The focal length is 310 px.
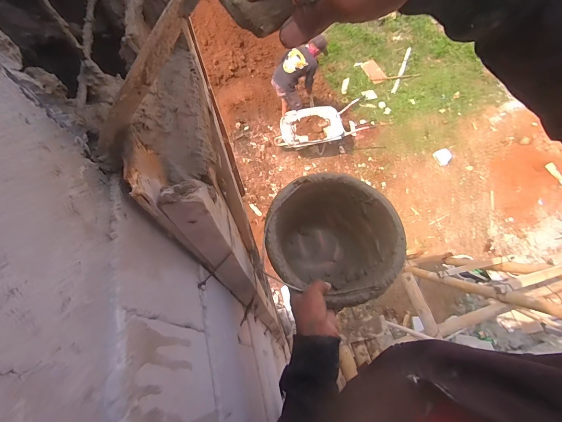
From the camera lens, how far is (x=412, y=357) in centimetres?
37.4

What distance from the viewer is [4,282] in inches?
5.28

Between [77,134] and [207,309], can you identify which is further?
[207,309]

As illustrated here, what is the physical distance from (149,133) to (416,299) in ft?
4.931

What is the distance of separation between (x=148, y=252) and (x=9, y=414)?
15.6 centimetres

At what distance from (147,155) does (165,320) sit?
14.6 centimetres

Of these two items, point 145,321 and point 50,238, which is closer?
point 50,238

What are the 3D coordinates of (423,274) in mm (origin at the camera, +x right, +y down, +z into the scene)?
(1062, 471, 2301)

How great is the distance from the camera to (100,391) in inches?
6.88

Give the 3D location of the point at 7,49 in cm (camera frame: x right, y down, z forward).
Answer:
(-15.6, -9.2, 17.5)

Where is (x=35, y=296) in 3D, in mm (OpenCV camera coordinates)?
(-118, 41, 148)

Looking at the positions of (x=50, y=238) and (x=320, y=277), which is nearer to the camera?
(x=50, y=238)

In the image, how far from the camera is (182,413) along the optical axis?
0.851ft

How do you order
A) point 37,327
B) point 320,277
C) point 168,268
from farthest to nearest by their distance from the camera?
point 320,277 → point 168,268 → point 37,327

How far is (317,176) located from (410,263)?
7.768 feet

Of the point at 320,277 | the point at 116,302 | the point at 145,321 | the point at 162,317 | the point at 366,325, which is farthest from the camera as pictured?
the point at 366,325

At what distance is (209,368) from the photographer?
1.191 ft

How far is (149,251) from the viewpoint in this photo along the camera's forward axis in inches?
10.79

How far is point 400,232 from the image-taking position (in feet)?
1.873

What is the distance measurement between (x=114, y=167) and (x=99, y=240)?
0.226ft

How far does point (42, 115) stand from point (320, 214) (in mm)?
576

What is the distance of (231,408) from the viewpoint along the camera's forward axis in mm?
398

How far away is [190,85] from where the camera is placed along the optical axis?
0.371 meters
